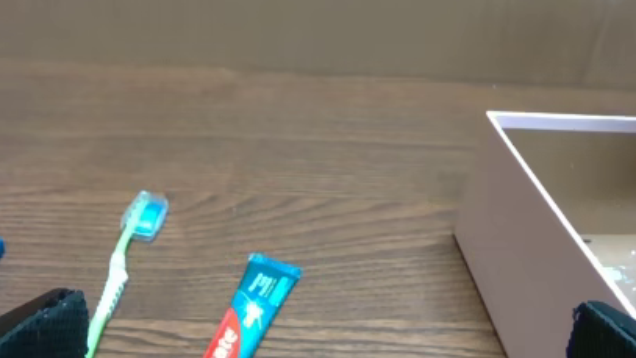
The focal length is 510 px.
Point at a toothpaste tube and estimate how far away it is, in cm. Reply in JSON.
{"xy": [271, 277], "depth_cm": 31.5}
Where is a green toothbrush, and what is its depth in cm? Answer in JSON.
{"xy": [146, 211], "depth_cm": 35.8}
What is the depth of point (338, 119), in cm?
52.0
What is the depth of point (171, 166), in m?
0.425
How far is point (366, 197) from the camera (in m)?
0.409
